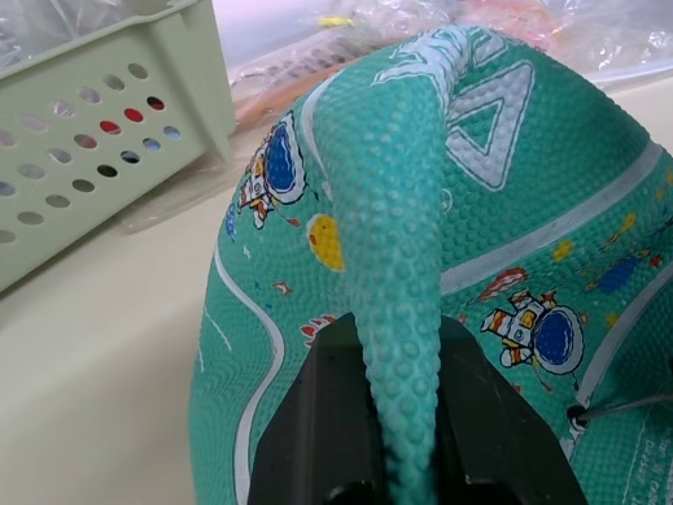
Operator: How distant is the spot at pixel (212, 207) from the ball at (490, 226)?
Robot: 27.4 centimeters
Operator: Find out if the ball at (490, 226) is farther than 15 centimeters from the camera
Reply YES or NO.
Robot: NO
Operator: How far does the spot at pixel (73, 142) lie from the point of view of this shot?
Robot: 28.6 centimeters
